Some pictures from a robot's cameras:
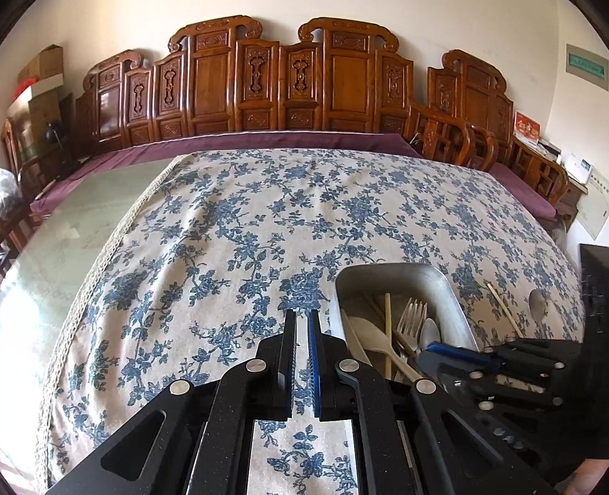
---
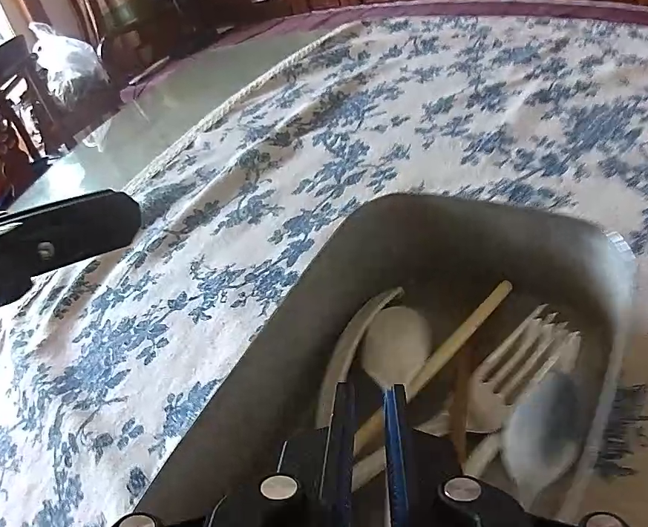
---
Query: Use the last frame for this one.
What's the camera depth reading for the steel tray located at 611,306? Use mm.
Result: Approx. 152 millimeters
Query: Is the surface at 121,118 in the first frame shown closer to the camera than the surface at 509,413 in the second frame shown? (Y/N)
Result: N
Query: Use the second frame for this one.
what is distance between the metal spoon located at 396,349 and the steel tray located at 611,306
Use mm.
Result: Approx. 89 millimeters
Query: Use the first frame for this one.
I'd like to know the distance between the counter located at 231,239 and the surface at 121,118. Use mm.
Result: Approx. 1432 millimeters
